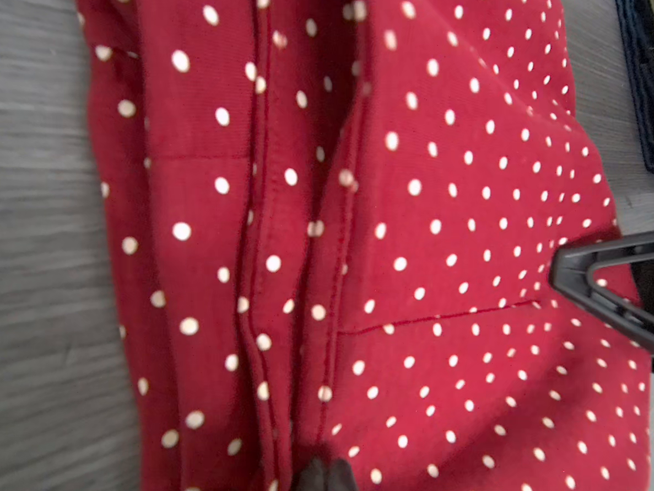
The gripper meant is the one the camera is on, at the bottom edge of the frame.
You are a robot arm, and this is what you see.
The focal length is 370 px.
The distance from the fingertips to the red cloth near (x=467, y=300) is 79 millimeters.
